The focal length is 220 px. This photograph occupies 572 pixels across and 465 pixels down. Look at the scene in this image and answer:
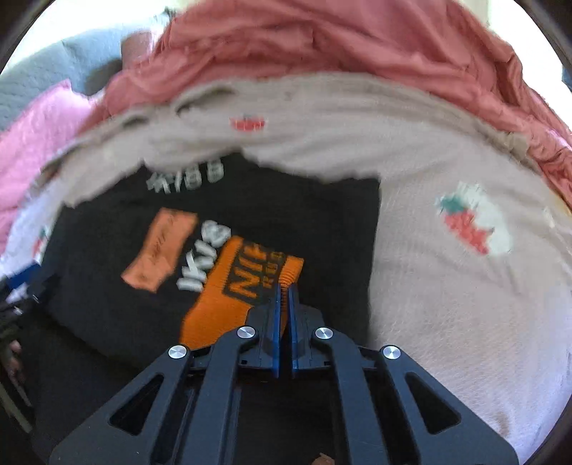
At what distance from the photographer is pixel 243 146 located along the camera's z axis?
9.55 inches

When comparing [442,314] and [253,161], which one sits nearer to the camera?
[442,314]

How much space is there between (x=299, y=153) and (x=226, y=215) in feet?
0.376

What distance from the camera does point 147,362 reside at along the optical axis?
9.2 centimetres

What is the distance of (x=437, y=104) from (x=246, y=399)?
47.2 cm

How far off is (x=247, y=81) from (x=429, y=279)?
0.456 meters

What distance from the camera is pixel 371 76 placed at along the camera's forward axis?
327 mm

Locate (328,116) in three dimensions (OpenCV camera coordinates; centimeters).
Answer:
(6.3, -16.9, 27.5)

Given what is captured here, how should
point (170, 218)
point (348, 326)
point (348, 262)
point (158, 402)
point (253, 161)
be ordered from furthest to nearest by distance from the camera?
point (253, 161) → point (170, 218) → point (348, 262) → point (348, 326) → point (158, 402)

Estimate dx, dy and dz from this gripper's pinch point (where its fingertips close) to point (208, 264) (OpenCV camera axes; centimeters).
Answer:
(-4.9, -1.8, 0.3)

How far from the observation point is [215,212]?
16.8 centimetres

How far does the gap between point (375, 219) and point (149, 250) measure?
0.555 ft

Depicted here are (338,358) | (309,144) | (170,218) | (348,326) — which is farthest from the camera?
(309,144)

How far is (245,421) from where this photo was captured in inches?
3.18

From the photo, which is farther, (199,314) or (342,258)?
(342,258)

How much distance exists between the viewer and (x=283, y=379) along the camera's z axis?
9.2 cm

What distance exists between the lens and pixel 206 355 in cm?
6.9

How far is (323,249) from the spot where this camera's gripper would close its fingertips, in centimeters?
3.7

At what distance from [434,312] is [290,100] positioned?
0.362m

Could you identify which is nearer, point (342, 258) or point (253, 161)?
point (342, 258)

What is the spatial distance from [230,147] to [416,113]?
0.308 meters

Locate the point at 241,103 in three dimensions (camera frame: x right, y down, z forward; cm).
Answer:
(-7.8, -23.6, 33.8)

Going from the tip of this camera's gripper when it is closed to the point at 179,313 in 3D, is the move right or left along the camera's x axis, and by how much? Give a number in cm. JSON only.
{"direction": "left", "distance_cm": 6.1}

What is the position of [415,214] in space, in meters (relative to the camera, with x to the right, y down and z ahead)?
(0.113, -0.018, 0.164)

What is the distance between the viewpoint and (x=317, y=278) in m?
0.126

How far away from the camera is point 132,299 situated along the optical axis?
0.380ft

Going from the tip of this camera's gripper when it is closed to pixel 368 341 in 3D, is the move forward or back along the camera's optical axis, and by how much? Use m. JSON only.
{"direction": "back", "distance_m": 0.019}
